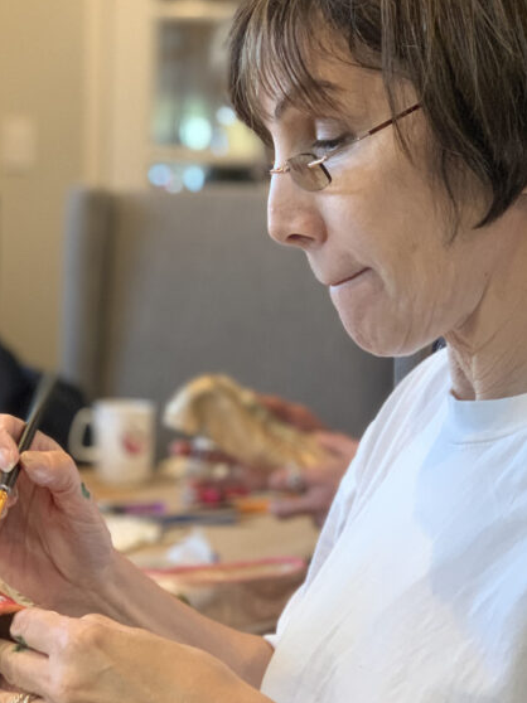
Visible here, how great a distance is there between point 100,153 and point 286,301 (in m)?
1.79

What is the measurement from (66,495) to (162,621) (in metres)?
0.13

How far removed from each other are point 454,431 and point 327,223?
159 millimetres

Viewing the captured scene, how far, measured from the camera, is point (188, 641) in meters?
1.03

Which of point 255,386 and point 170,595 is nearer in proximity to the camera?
point 170,595

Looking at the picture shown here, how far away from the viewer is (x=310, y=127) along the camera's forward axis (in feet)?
2.76

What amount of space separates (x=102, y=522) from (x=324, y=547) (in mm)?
174

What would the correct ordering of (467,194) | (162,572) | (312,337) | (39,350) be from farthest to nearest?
(39,350)
(312,337)
(162,572)
(467,194)

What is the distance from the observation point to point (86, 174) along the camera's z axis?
431cm

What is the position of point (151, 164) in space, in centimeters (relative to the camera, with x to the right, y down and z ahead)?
(-34, -57, 433)

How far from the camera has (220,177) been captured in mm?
4349

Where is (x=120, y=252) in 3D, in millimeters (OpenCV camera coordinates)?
(-280, -193, 2769)

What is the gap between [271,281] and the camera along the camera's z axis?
270 centimetres

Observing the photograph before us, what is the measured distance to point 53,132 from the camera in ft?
14.1

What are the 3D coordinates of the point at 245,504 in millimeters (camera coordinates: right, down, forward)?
(-25, 212, 1936)

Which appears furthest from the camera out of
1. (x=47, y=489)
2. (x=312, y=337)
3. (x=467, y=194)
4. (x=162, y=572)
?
(x=312, y=337)

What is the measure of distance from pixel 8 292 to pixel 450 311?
3.59 meters

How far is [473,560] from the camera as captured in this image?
2.67 feet

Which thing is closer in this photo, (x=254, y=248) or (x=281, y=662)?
(x=281, y=662)

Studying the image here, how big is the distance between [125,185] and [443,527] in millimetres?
3571

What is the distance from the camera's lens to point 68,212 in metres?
2.75

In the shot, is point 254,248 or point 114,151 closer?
point 254,248

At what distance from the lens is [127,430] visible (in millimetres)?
2113
